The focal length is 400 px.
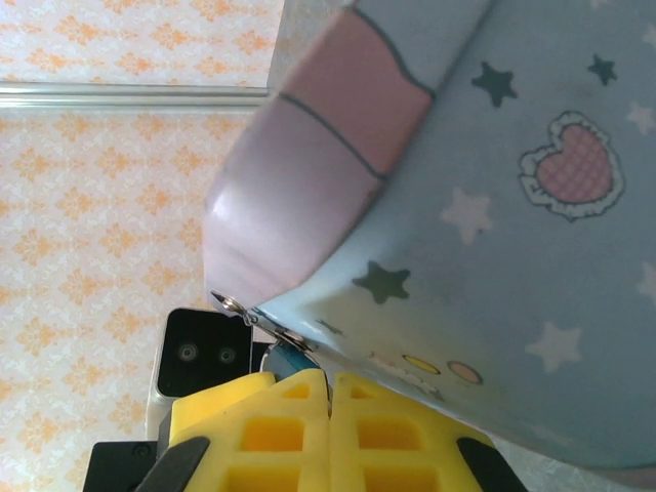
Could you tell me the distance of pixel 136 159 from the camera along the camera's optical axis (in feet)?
2.35

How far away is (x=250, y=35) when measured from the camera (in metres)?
0.63

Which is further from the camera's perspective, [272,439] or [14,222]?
[14,222]

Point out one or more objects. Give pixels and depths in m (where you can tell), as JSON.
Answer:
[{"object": "padlock", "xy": [284, 360], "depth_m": 0.110}, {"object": "tin", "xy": [492, 206]}]

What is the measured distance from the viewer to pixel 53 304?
25.04 inches

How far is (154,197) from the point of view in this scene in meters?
0.71

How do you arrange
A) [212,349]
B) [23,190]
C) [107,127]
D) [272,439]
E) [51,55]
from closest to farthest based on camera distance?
1. [272,439]
2. [212,349]
3. [51,55]
4. [23,190]
5. [107,127]

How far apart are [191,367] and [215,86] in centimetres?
68.5

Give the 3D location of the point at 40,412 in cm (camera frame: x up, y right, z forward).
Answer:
(-25.8, -44.3, 60.3)

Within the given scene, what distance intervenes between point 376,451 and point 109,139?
0.80 meters

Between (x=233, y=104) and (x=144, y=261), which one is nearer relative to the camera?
(x=144, y=261)

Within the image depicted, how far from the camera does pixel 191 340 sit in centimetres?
18.2

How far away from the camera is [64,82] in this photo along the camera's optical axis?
675 mm

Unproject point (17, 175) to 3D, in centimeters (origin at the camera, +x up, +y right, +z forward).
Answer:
(11.1, -52.1, 65.8)

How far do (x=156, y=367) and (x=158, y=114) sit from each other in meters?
0.69

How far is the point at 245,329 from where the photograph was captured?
0.20 meters

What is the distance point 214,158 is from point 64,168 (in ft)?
0.82

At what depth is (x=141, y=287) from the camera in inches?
26.66
